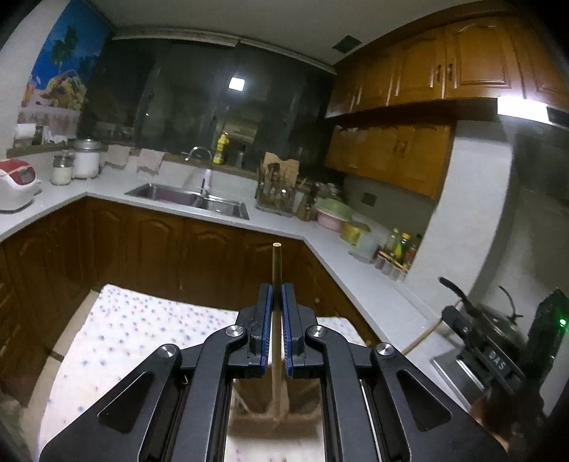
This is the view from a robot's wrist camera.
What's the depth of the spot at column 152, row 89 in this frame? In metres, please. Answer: Estimated at 1.4 m.
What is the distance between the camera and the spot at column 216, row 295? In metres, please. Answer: Looks like 1.4 m.
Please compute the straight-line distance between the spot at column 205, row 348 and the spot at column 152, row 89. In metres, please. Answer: Close to 2.1 m.
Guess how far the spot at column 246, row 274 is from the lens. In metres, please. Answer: Maybe 1.4 m.
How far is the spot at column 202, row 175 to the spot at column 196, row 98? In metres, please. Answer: Somewhere around 0.7 m.
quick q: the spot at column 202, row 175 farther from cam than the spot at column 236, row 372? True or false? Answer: true
